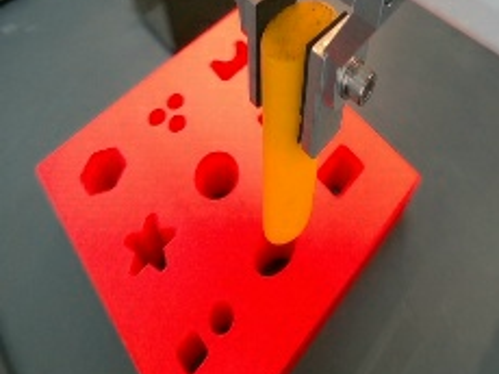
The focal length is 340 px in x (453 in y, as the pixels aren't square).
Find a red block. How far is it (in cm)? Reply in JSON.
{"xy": [159, 196], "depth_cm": 26.9}
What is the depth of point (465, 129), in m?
0.360
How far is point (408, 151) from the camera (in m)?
0.349
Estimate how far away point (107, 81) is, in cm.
39.1
